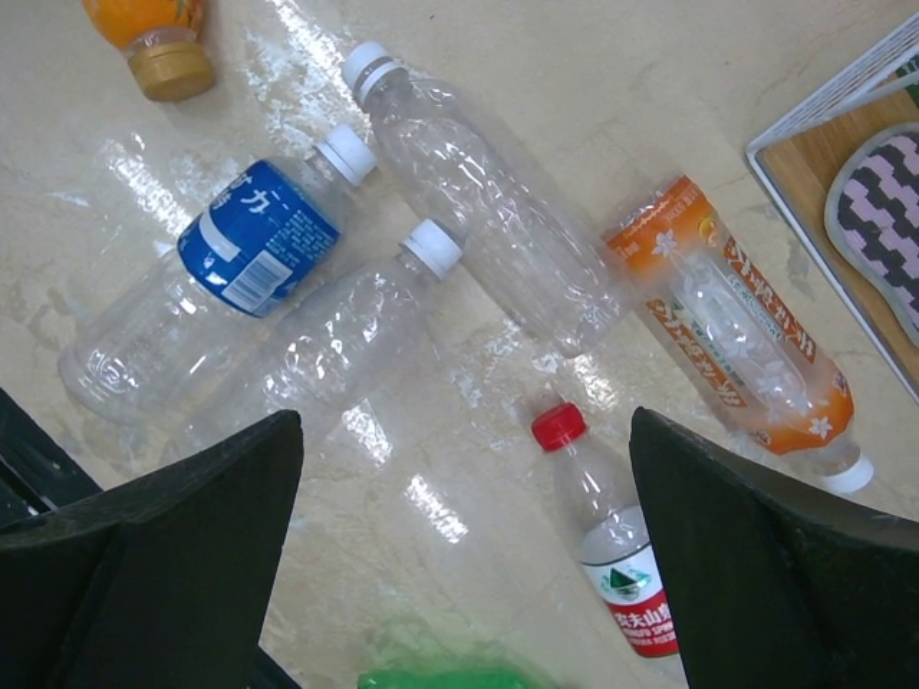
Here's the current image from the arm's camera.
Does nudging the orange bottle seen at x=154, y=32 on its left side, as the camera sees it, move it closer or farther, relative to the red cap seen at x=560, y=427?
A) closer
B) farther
A) closer
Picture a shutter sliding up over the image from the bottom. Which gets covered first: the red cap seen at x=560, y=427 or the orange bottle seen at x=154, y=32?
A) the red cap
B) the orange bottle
A) the red cap
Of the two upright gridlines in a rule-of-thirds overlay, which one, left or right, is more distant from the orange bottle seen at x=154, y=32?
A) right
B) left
A) right
